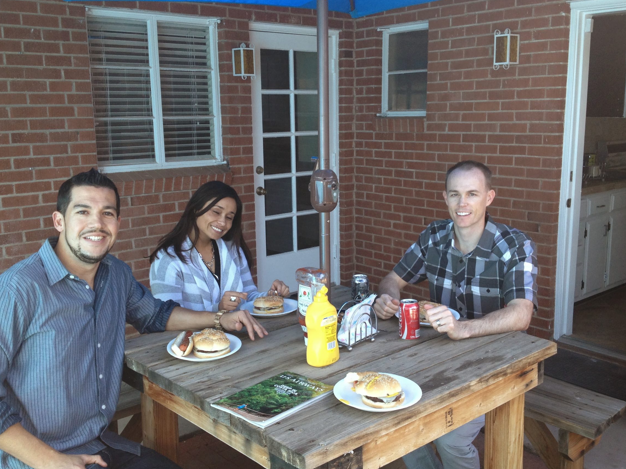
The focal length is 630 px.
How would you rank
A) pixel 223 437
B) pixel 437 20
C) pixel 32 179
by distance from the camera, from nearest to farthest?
pixel 223 437
pixel 32 179
pixel 437 20

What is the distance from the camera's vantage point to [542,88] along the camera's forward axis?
13.9 ft

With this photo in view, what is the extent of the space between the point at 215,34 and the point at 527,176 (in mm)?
2477

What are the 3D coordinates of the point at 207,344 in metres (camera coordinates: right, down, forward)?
(-0.34, 0.36, 2.04)

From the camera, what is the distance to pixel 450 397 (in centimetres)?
179

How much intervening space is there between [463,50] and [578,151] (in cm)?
112

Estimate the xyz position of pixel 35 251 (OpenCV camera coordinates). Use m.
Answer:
(-1.75, 0.11, 4.00)

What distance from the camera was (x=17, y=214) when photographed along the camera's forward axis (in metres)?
3.87

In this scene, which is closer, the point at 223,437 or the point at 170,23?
the point at 223,437

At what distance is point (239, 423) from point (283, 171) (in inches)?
149

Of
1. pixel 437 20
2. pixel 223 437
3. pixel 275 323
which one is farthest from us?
pixel 437 20

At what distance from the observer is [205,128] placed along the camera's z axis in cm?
477

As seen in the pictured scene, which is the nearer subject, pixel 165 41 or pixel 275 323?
pixel 275 323

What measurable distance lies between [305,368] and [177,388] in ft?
1.28

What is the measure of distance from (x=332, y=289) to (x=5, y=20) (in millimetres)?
2555

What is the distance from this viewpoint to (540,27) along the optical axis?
165 inches

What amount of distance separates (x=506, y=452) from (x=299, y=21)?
3889mm

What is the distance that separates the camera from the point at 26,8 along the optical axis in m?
3.78

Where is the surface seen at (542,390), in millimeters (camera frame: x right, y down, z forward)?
(988, 670, 2705)

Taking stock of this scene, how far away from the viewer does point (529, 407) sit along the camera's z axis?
252 cm

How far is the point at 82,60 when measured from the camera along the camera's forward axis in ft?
13.2

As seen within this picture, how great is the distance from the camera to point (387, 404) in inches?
65.2
